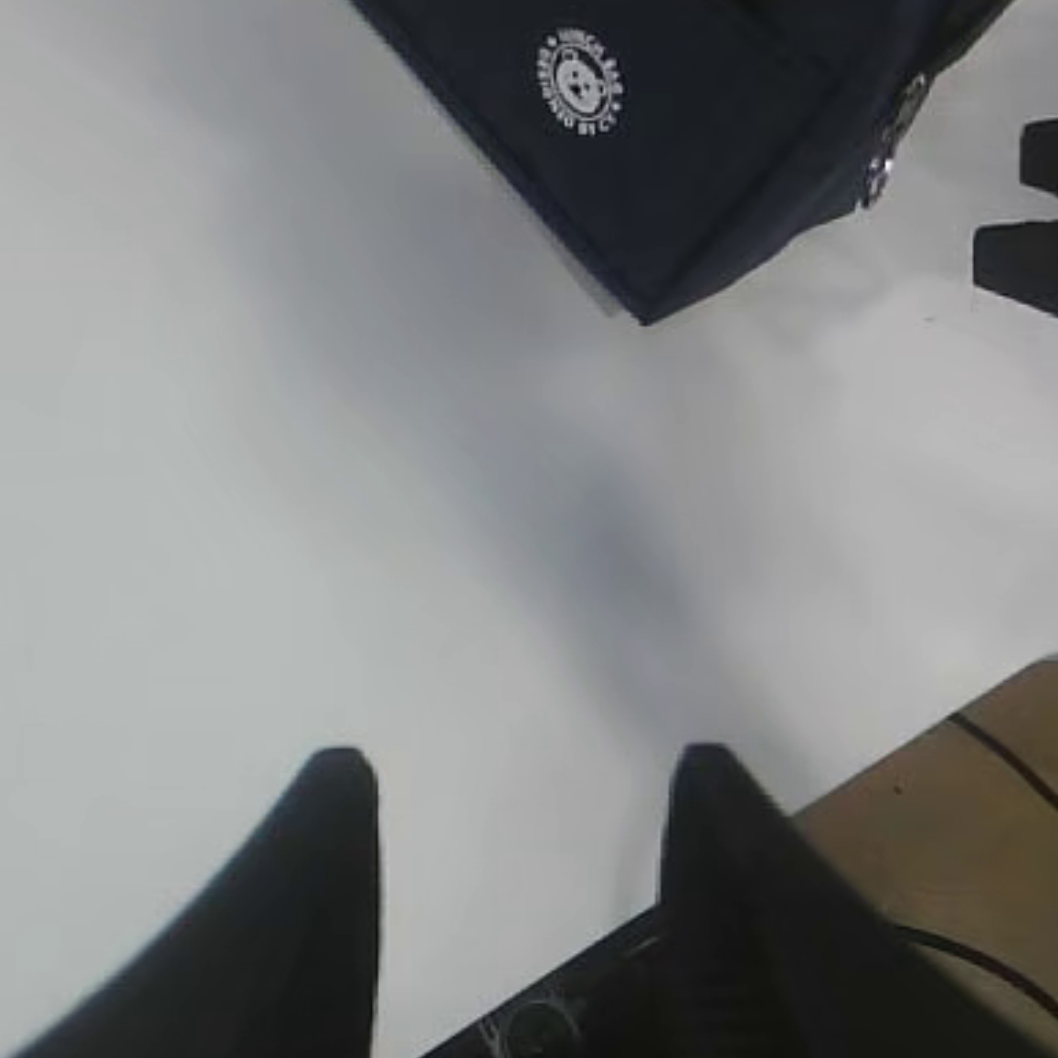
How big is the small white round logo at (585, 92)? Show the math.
Physical size ≈ 3.4 cm
Edge pixels: (556, 33), (604, 129)
Apparent size = sqrt((604 - 556)^2 + (129 - 33)^2) = 107 px
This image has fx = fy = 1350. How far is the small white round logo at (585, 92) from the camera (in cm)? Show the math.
Distance from the camera = focal length * physical size / apparent size = 1350 * 3.4 / 107 = 42.9 cm
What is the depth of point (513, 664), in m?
0.45
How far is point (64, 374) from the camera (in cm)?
44.7
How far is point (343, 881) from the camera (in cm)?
9.6
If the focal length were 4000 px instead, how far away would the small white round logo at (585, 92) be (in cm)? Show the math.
Distance from the camera = focal length * physical size / apparent size = 4000 * 3.4 / 107 = 127.1 cm
